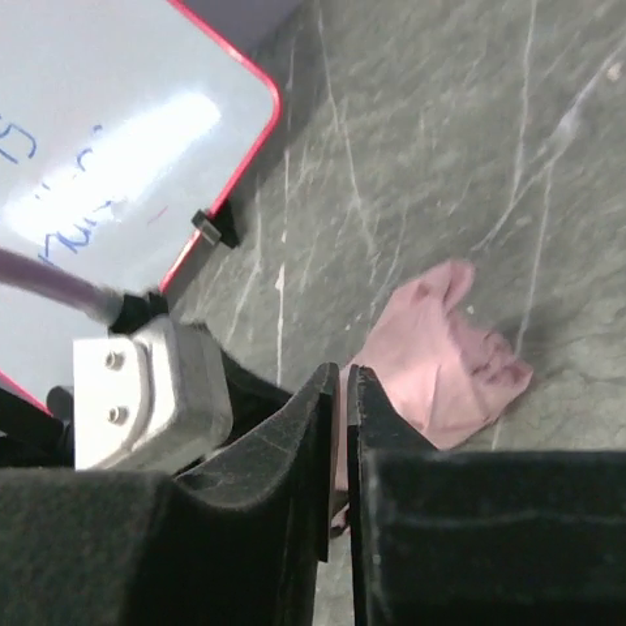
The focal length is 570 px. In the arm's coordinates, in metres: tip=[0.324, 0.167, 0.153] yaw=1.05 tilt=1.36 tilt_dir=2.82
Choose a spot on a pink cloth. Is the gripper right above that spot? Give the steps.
Pink cloth: pixel (468, 390)
Going straight down, the gripper lands at: (577, 450)
Gap right in the picture ≈ -0.038 m
Gap up in the picture ≈ 0.029 m
Picture right, in the arm's axes = (cos(yaw), sin(yaw)) = (cos(1.05), sin(1.05)) = (0.498, 0.867)
Picture up, in the arm's axes = (-sin(yaw), cos(yaw)) = (-0.867, 0.498)
Move = gap right × picture right + gap up × picture up = -0.038 × (0.498, 0.867) + 0.029 × (-0.867, 0.498) = (-0.044, -0.019) m
Target = tip + move = (0.324, 0.167) + (-0.044, -0.019) = (0.280, 0.148) m
Length of the move = √((-0.044)² + (-0.019)²) = 0.048 m
Lined up (within 0.02 m)? 0.048 ≥ 0.02, so no
